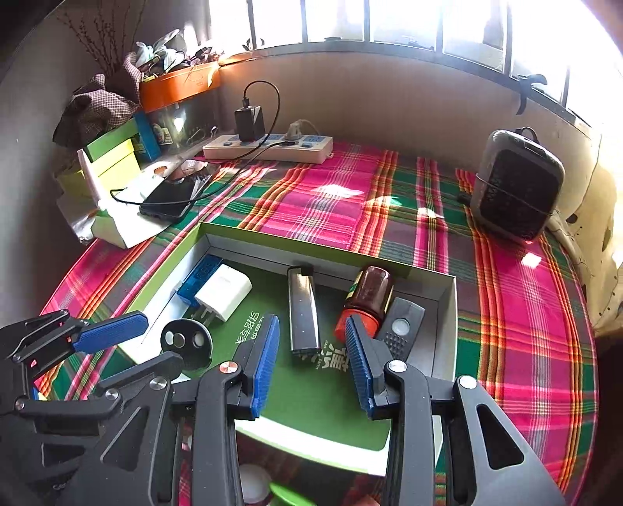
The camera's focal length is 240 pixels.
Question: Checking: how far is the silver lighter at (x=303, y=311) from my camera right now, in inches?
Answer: roughly 7.0 in

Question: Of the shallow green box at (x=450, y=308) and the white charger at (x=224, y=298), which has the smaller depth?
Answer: the shallow green box

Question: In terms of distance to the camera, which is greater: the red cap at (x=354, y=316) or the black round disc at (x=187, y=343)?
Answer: the black round disc

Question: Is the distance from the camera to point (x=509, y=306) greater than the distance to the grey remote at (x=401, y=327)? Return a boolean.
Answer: true

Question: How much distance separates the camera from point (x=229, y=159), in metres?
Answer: roughly 0.407 m

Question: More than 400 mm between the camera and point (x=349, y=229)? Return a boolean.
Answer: false

